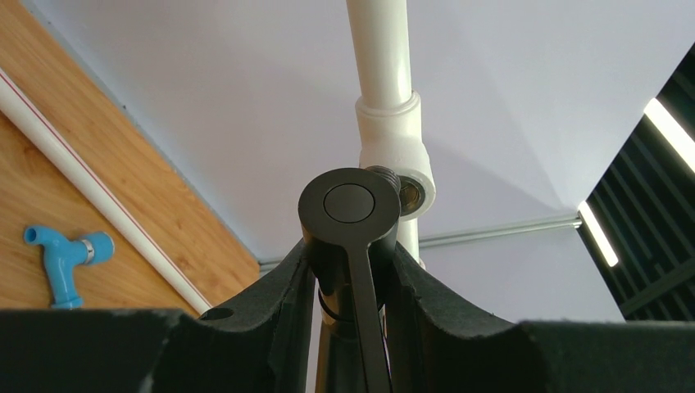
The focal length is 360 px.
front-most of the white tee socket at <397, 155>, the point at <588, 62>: white tee socket at <397, 155>
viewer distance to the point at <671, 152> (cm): 227.9
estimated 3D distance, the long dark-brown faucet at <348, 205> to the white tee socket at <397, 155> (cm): 7.4
